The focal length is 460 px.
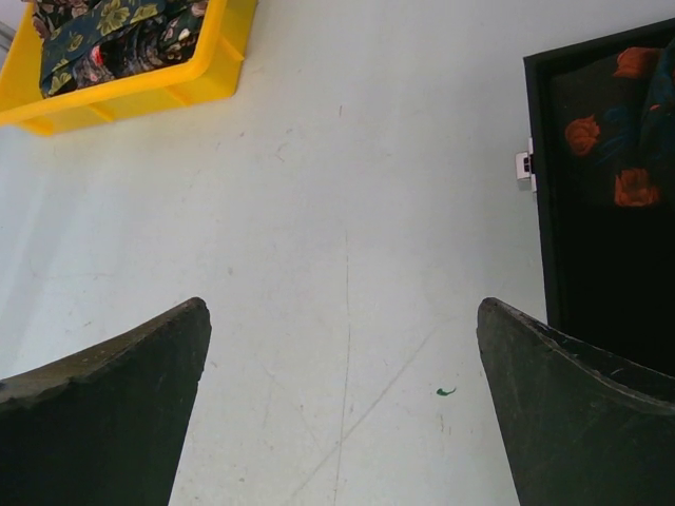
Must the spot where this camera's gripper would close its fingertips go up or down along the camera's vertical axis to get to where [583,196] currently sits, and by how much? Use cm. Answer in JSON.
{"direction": "up", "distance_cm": 4.5}

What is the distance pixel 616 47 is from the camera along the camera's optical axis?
0.22 metres

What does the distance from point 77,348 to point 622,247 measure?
18.64 inches

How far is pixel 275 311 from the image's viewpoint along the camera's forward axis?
356 mm

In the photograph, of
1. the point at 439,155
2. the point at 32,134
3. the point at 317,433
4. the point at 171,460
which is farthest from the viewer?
the point at 32,134

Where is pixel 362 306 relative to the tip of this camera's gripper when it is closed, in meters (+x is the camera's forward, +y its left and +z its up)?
(0.174, -0.016, -0.020)

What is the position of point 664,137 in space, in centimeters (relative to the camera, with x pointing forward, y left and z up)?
(18.3, -13.5, 4.7)

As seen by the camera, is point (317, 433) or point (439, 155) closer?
point (317, 433)

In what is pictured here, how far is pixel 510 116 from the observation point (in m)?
0.32

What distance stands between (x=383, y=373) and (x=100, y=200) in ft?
1.27

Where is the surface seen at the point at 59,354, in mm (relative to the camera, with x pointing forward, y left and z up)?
(464, 284, -104)

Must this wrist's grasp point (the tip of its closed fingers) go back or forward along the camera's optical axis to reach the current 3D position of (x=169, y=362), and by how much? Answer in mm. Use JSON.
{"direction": "back", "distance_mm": 33}

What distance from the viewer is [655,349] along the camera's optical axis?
19.7 cm

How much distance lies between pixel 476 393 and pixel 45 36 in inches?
26.32

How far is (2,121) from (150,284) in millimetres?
323

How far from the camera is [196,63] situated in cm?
39.9

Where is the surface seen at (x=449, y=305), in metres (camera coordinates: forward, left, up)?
(0.295, -0.073, -0.034)

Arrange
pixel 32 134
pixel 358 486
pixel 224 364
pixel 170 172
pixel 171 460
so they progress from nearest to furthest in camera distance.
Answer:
pixel 171 460 → pixel 358 486 → pixel 224 364 → pixel 170 172 → pixel 32 134

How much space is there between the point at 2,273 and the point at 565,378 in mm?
659

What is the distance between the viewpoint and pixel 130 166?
504mm

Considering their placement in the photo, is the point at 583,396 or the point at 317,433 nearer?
the point at 583,396

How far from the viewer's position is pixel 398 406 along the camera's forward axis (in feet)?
0.95

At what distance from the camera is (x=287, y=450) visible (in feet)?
1.04

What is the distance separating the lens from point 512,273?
0.930 ft

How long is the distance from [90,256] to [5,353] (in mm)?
153

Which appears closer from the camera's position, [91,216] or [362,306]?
[362,306]

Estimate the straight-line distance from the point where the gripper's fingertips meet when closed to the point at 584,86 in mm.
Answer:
160
